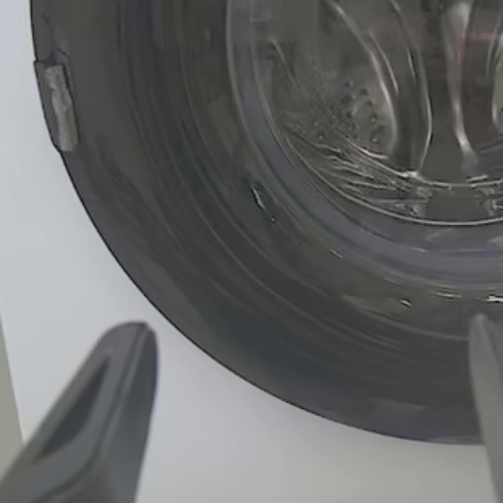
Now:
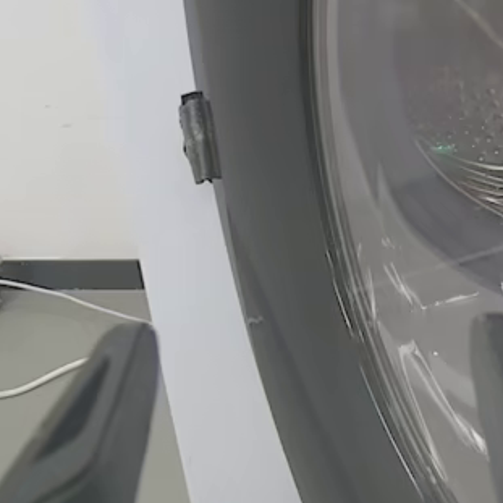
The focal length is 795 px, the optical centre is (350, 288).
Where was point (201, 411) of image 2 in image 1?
[42, 374]
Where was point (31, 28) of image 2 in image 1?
out of view
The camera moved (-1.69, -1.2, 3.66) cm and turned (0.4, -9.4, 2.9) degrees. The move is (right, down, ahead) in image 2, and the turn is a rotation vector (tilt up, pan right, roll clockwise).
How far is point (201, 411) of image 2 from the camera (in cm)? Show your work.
Same point in image 1: (42, 374)
Lens distortion: small
Without the rotation = (42, 374) rotated by (-0.4, 9.4, -2.9) degrees = (189, 387)
Disparity in y = 387 − 411 = -24 px
Pixels from centre = 387 − 288 = 99 px
Depth = (focal length × move down − pixels from centre × move ahead) / disparity = (795 × (-1.2) − 99 × 3.66) / (-24) = (-954 − 362.34) / (-24) = -1316.34 / (-24) = 54.8 cm
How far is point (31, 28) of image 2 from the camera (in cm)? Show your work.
Same point in image 1: out of view, so can't triangulate
Depth ≈ 101.2 cm
